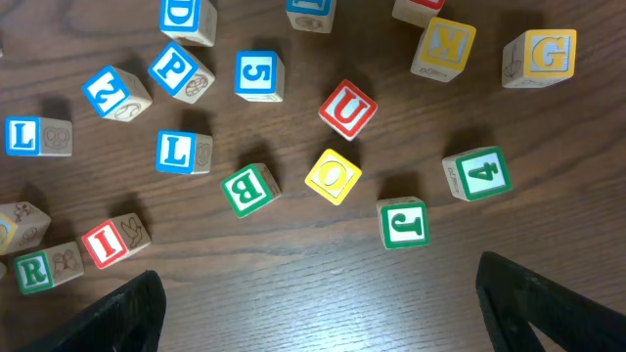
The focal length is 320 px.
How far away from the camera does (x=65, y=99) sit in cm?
27.4

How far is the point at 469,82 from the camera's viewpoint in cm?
23.7

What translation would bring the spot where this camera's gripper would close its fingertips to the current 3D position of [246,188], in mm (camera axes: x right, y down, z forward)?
(-45, -25, 132)

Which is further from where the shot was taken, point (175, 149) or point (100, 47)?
point (100, 47)

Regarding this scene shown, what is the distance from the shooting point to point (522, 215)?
0.236m

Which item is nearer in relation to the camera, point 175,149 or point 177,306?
point 175,149

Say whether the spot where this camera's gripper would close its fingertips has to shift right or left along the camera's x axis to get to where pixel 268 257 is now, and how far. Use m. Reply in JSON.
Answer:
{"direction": "left", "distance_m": 0.034}

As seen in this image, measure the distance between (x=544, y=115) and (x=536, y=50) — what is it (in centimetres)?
5.4

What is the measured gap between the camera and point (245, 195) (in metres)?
0.227

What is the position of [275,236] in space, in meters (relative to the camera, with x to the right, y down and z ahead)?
(-0.028, 0.050, 0.257)

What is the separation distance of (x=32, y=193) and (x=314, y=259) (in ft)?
0.846

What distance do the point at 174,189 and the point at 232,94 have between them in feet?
0.304

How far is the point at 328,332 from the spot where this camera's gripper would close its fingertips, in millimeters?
186

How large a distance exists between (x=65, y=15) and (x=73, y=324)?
0.311 m

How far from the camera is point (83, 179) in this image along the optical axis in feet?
0.900

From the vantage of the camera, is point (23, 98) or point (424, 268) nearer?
point (424, 268)

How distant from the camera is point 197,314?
26.7 centimetres

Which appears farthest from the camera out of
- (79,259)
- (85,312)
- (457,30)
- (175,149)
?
(79,259)

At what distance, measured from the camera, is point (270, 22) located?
0.252 m

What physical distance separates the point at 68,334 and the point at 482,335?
27.1 centimetres

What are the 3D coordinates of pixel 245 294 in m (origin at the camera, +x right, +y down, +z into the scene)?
(-0.053, 0.100, 0.262)

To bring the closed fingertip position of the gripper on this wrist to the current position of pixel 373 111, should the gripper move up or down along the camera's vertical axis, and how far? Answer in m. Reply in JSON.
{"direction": "up", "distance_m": 0.077}

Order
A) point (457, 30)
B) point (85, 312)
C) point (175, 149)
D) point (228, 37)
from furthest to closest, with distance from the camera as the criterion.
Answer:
point (228, 37)
point (175, 149)
point (457, 30)
point (85, 312)

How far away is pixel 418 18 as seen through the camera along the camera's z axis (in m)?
0.229

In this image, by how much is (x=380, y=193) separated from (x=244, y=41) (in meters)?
0.163

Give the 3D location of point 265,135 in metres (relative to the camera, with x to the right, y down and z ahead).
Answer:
(-0.036, -0.031, 0.255)

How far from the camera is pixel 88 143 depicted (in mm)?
273
